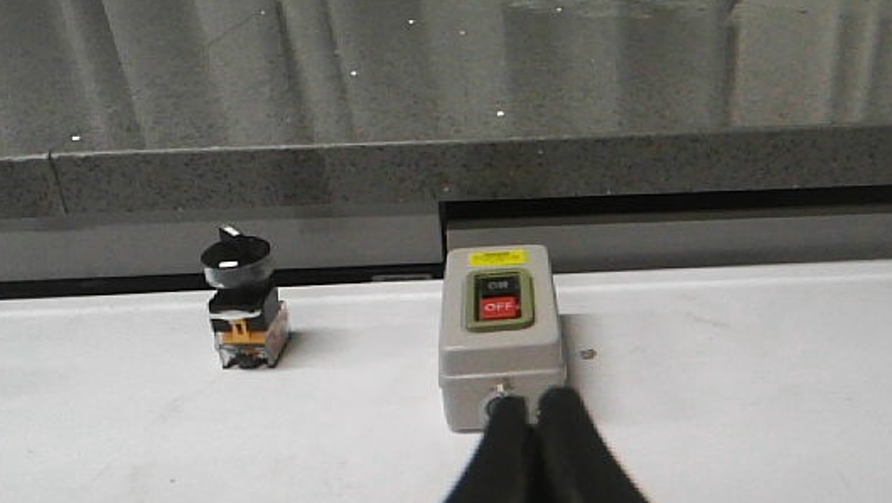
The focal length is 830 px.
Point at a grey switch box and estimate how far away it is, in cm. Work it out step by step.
Position in the image: (503, 350)
Opposite edges: (440, 341), (561, 333)
Span in pixels = √((561 - 440)² + (341 - 333)²) = 121 px
Physical span ≈ 5.6 cm
Depth = focal length · physical span / span in pixels = 830 · 5.6 / 121 = 38.4 cm
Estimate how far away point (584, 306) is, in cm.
50.2
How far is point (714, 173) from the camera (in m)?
0.505
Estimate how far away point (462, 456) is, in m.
0.384
